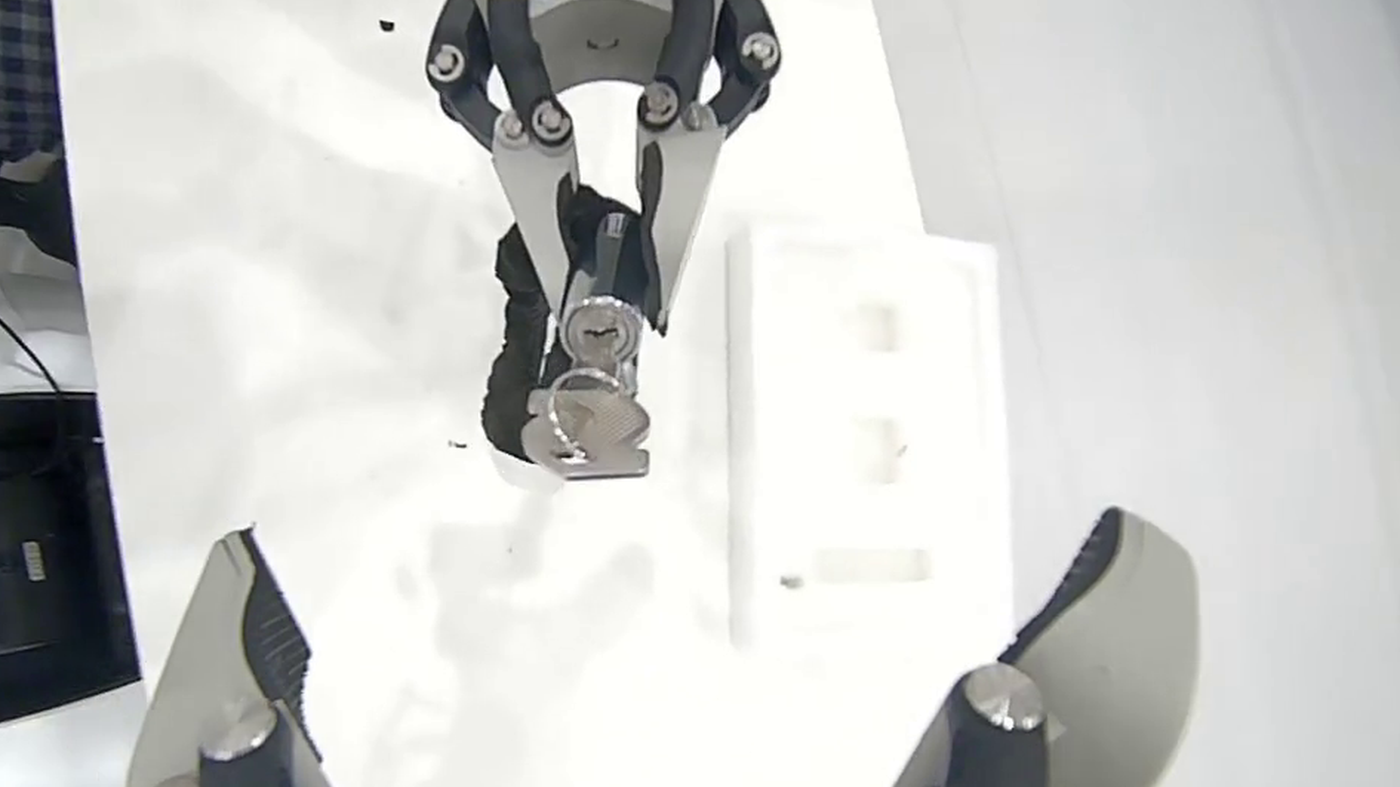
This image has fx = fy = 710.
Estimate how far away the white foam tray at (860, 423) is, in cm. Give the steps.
Physical size ≈ 29.6 cm
Opposite edges: (868, 233), (868, 645)
Size in the image = 645 - 233 = 412 px
Depth = focal length × physical size / size in the image = 710 × 29.6 / 412 = 51.0 cm
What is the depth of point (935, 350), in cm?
52.2
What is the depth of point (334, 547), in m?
0.45
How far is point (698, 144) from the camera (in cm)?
17.1
